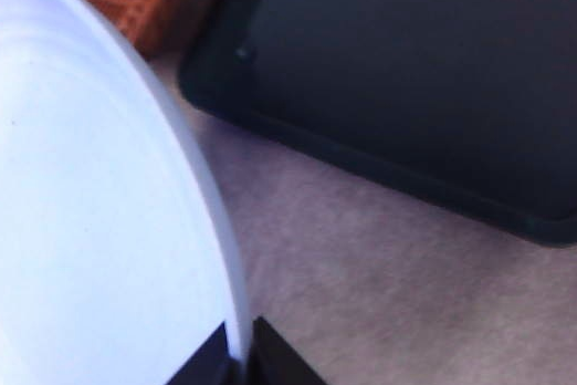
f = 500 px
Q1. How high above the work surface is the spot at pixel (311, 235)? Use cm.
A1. Relative to the work surface, the height of the spot at pixel (311, 235) is 0.0cm.

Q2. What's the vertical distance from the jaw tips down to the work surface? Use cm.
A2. To bring its tips level with the work surface, the hand must descend 16.7cm.

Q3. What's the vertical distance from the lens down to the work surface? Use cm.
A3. The camera is 28.6cm above the work surface.

